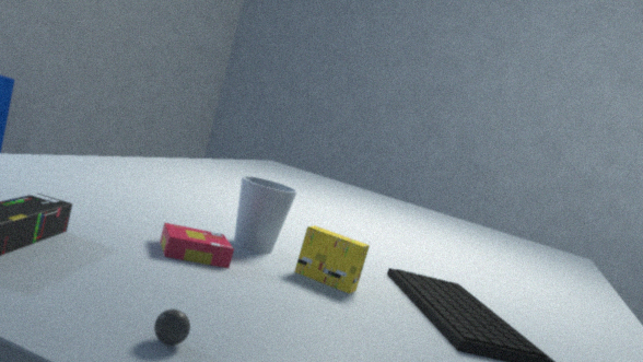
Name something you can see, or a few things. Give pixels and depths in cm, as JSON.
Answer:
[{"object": "ball", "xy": [172, 327], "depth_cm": 51.9}, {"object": "box", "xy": [331, 258], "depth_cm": 87.3}]

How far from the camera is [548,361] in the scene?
775 mm

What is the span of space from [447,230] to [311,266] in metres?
1.028

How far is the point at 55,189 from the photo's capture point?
97.1 centimetres

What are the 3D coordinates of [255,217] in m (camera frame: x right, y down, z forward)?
(-0.099, 0.054, 0.929)

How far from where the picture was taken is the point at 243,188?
0.938 m

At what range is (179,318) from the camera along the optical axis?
525 mm

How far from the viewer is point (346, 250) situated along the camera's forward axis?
86.5 centimetres

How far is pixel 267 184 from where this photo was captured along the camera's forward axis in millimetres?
1002

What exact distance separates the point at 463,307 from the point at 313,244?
23.4cm

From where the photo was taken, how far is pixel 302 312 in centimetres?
72.7

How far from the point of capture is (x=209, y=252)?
80.3cm

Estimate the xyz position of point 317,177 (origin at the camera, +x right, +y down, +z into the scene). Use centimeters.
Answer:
(-1.5, -1.1, 227.7)
